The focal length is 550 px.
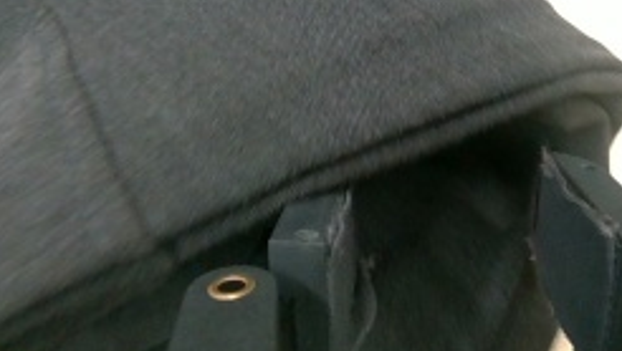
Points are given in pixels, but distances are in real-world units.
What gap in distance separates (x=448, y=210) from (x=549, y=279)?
2.9cm

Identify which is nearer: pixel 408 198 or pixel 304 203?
pixel 304 203

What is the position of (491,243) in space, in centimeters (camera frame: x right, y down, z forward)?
(3.6, 1.4, 10.5)

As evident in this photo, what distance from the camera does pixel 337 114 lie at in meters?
0.08

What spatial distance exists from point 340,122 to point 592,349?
4.9cm

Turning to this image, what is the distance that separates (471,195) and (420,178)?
1.2 cm

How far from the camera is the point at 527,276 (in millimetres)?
100

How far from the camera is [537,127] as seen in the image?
0.321ft

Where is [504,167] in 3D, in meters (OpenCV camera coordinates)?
(0.042, -0.002, 0.113)

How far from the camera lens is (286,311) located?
0.07 metres

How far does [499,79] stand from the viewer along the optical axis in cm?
8.2

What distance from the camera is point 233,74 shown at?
90 mm

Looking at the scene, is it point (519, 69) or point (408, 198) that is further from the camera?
point (408, 198)

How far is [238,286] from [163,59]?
4.4 centimetres

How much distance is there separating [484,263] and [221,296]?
0.182 ft

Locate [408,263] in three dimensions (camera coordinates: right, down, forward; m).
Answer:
(0.020, 0.018, 0.108)

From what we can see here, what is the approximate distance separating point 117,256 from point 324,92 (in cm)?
3.9

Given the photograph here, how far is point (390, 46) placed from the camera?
8.5cm

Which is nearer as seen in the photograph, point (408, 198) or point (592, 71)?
point (592, 71)

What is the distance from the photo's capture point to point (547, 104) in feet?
0.29

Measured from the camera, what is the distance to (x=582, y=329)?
0.250ft
